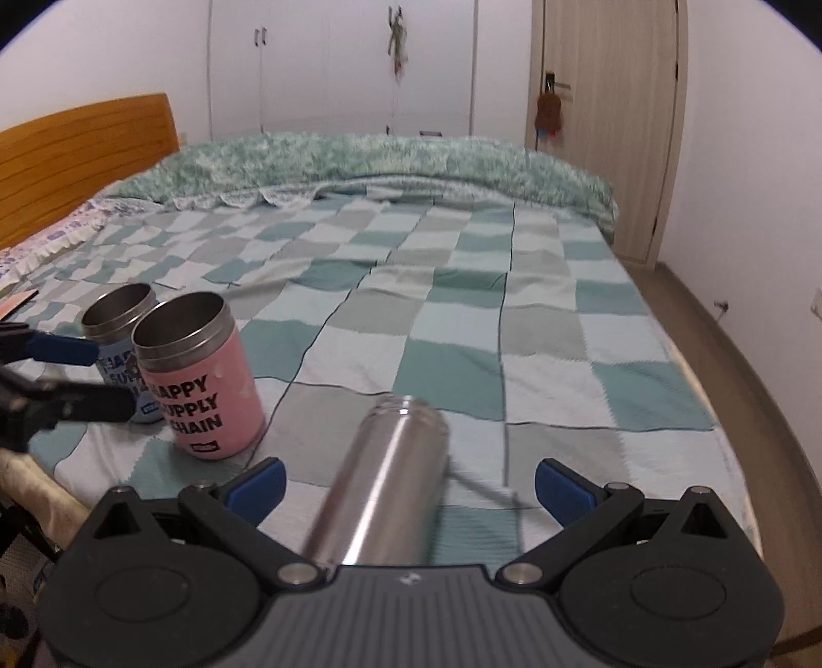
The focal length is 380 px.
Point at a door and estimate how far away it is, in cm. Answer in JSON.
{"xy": [606, 118], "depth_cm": 156.4}
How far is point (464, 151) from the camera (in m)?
0.92
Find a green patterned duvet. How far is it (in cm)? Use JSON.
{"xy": [360, 165], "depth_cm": 93.9}
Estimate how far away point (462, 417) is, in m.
0.31
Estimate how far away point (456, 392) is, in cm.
34.0
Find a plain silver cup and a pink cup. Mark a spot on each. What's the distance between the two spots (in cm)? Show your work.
Plain silver cup: pixel (383, 476), depth: about 20.6 cm
Pink cup: pixel (198, 375), depth: about 22.0 cm
Offset in the image plane: about 13.5 cm
Depth offset = 22.0 - 20.6 = 1.4 cm
Total distance = sqrt(offset in the image plane^2 + depth offset^2) = sqrt(13.5^2 + 1.4^2) = 13.6 cm
